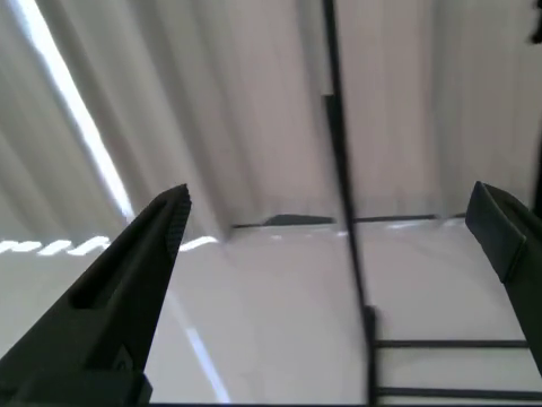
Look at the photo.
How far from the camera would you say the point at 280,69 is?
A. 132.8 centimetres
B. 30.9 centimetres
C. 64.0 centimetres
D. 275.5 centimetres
A. 132.8 centimetres
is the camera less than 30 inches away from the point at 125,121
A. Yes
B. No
B. No
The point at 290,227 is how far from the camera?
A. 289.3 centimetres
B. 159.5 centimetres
B. 159.5 centimetres
